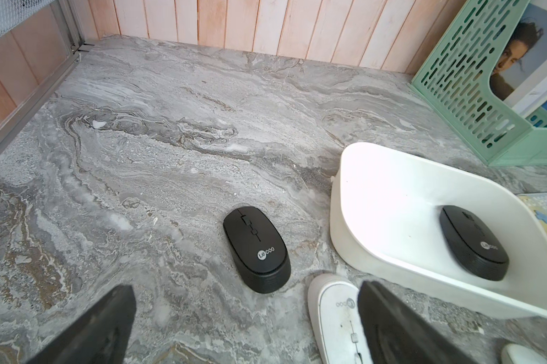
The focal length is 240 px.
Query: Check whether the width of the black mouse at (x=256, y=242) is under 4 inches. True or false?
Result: True.
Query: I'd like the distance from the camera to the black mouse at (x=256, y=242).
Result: Somewhere near 10.2 inches.
